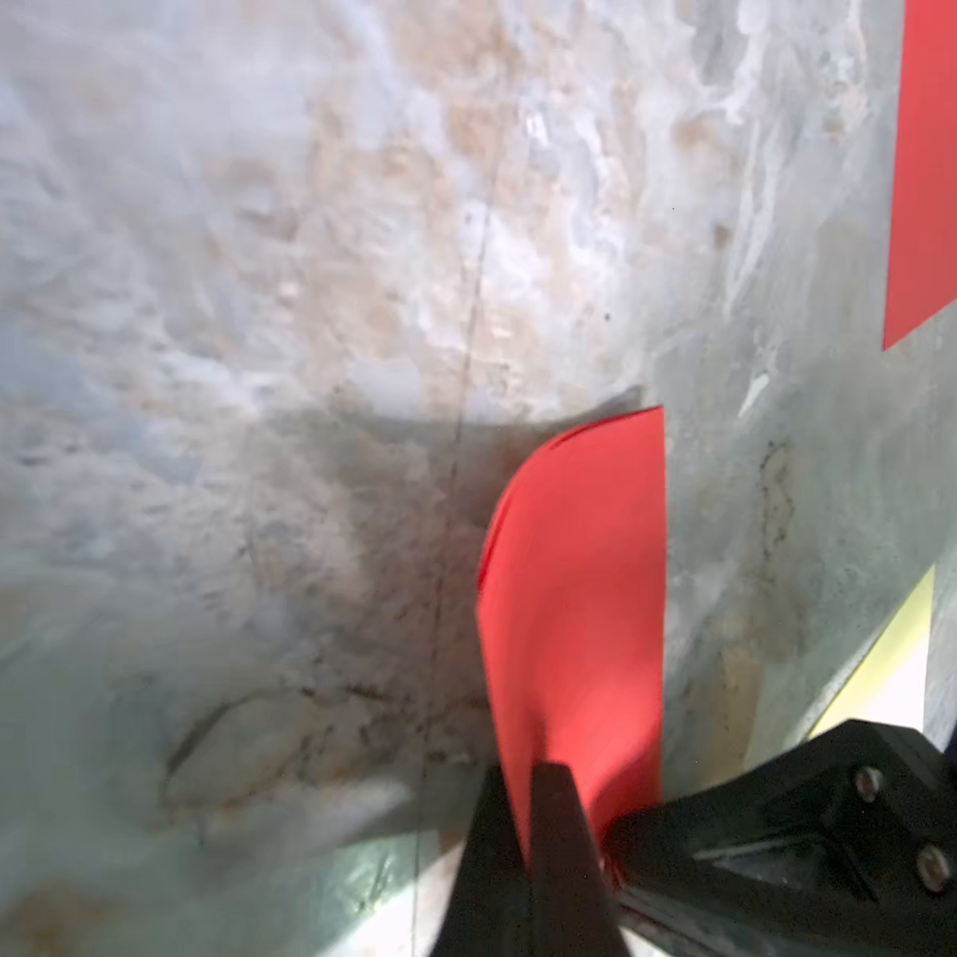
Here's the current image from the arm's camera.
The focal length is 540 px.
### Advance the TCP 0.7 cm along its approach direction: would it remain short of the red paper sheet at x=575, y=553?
Yes.

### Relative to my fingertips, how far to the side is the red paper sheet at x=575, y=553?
Right 0.9 cm.

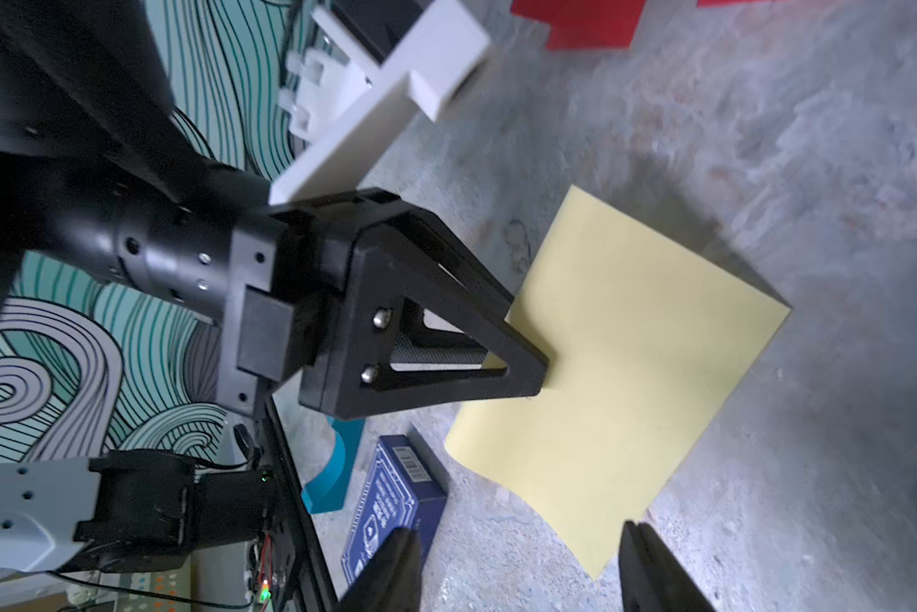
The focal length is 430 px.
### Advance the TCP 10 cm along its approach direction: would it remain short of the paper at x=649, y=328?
No.

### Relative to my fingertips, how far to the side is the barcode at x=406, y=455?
Left 6.6 cm.

